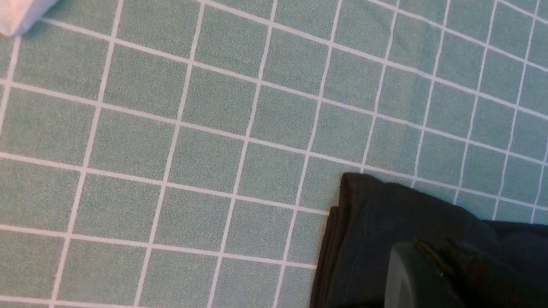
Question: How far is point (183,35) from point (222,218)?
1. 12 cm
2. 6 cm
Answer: 1. 12 cm

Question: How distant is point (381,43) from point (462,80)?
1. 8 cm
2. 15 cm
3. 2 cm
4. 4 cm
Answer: 1. 8 cm

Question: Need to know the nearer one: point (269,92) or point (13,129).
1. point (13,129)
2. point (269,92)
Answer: 1. point (13,129)

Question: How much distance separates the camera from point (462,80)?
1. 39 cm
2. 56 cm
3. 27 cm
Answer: 1. 39 cm

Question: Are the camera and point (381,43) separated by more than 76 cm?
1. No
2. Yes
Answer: 1. No

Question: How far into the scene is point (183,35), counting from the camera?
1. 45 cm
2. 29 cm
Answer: 2. 29 cm

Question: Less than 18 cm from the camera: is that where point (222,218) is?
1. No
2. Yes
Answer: 1. No

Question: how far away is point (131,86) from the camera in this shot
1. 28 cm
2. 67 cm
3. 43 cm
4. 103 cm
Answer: 1. 28 cm

